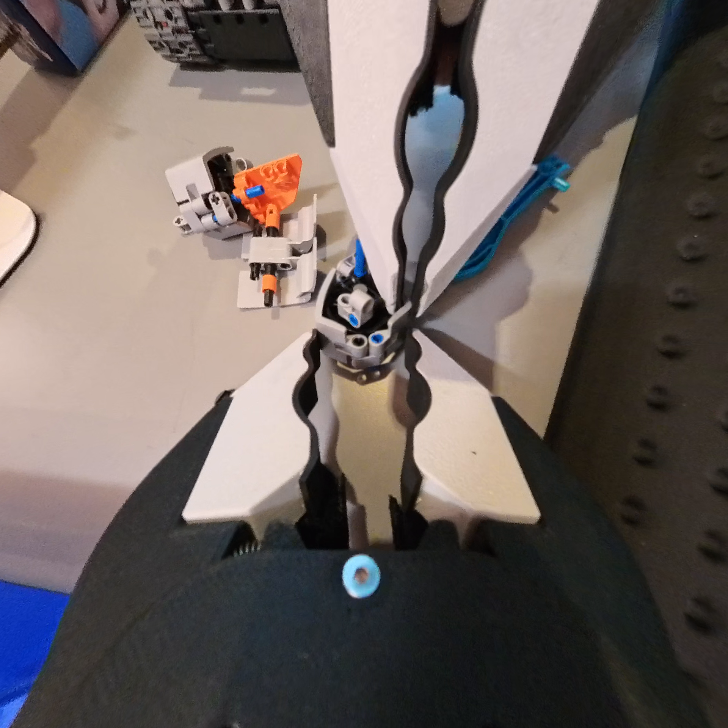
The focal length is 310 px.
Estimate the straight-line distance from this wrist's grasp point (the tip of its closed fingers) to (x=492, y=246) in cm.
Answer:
7.9

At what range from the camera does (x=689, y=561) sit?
102mm

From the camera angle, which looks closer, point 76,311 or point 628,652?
point 628,652

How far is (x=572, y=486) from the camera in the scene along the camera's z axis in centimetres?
6.7

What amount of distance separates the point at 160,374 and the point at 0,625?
0.361ft

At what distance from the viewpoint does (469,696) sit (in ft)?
0.125

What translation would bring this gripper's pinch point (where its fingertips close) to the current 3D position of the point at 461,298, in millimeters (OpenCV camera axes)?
(51, -19, 7)

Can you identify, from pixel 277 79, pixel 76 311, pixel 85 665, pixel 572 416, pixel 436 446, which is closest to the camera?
pixel 85 665

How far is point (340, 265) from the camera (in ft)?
0.450

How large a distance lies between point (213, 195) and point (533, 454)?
181mm

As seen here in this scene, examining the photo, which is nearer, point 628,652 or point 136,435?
point 628,652

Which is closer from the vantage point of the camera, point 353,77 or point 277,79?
point 353,77

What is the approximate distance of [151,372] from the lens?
0.564 feet

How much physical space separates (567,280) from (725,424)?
0.082m

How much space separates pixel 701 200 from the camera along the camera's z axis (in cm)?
13.3

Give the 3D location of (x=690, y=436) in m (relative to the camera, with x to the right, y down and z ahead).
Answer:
(0.119, 0.027, 0.111)

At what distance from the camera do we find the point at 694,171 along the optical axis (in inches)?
5.41

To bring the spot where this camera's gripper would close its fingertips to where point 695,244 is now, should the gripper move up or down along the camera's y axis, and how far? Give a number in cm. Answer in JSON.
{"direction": "up", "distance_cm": 3.5}

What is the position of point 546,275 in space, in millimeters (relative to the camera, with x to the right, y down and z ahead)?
(93, -45, 156)

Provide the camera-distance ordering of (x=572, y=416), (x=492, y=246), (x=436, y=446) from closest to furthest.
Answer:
1. (x=436, y=446)
2. (x=572, y=416)
3. (x=492, y=246)

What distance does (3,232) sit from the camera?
0.209m

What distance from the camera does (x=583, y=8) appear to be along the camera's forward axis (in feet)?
0.226

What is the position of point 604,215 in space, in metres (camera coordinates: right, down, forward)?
(0.126, -0.078, 0.160)

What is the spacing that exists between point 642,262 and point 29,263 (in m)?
0.352

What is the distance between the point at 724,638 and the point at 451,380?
0.117 meters

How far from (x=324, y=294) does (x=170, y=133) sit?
20.0 centimetres

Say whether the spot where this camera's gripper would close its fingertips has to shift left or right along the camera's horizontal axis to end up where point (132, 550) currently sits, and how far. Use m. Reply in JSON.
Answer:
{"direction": "left", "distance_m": 0.043}
